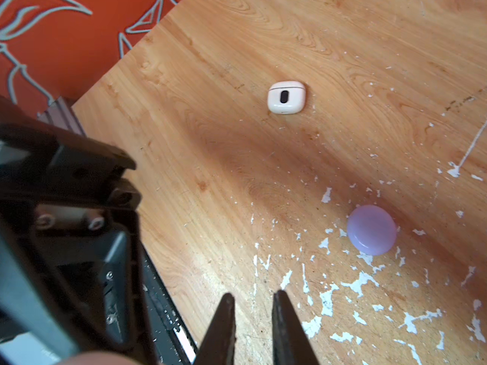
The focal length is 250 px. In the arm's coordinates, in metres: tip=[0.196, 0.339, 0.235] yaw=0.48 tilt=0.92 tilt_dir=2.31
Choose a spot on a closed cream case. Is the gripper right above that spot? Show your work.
Closed cream case: at (286, 97)
Where the gripper would land: (312, 286)
Gap right in the image ≈ -0.011 m
Gap up in the image ≈ 0.224 m
Image right, in the arm's axes = (cos(yaw), sin(yaw)) = (cos(0.48), sin(0.48)) = (0.887, 0.462)
Image up, in the arm's axes = (-sin(yaw), cos(yaw)) = (-0.462, 0.887)
Move = gap right × image right + gap up × image up = -0.011 × (0.887, 0.462) + 0.224 × (-0.462, 0.887) = (-0.113, 0.194) m
Target = tip + move = (0.196, 0.339) + (-0.113, 0.194) = (0.083, 0.533) m
Distance to move = √((-0.113)² + 0.194²) = 0.225 m
Lined up (within 0.02 m)? 0.225 ≥ 0.02, so no
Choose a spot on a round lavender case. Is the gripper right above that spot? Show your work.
Round lavender case: at (372, 230)
Where the gripper would land: (312, 286)
Gap right in the image ≈ 0.071 m
Gap up in the image ≈ 0.051 m
Image right, in the arm's axes = (cos(yaw), sin(yaw)) = (cos(0.48), sin(0.48)) = (0.887, 0.462)
Image up, in the arm's axes = (-sin(yaw), cos(yaw)) = (-0.462, 0.887)
Move = gap right × image right + gap up × image up = 0.071 × (0.887, 0.462) + 0.051 × (-0.462, 0.887) = (0.039, 0.078) m
Target = tip + move = (0.196, 0.339) + (0.039, 0.078) = (0.235, 0.417) m
Distance to move = √(0.039² + 0.078²) = 0.087 m
Lined up (within 0.02 m)? 0.087 ≥ 0.02, so no
